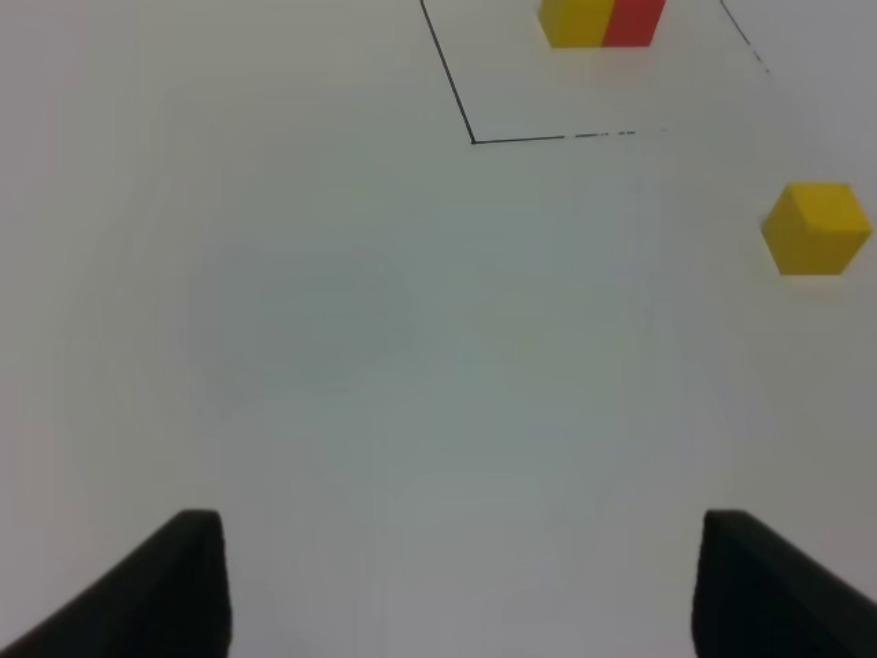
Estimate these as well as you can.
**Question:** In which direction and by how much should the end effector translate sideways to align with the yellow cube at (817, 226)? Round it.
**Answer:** Something like 20 centimetres right.

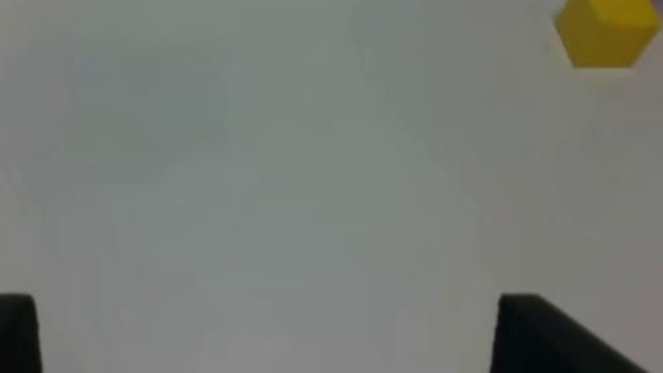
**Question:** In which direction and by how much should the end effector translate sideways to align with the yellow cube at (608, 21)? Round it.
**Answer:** Something like 20 centimetres right.

